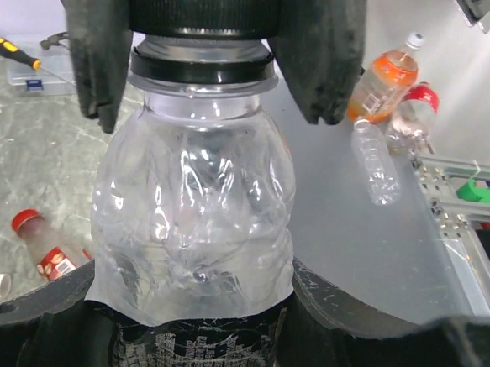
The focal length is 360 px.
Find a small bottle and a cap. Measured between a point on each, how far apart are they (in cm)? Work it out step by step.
Small bottle: at (414, 113), depth ≈ 78.2 cm
Cap: at (30, 213), depth ≈ 50.0 cm
Difference across the image ≈ 71.7 cm
Depth difference = 78.2 − 50.0 = 28.2 cm
Straight-line distance = √(difference across the image² + depth difference²) = √(71.7² + 28.2²) = 77.0 cm
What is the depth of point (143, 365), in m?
0.091
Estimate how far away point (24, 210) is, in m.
0.502
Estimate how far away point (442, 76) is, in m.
0.955
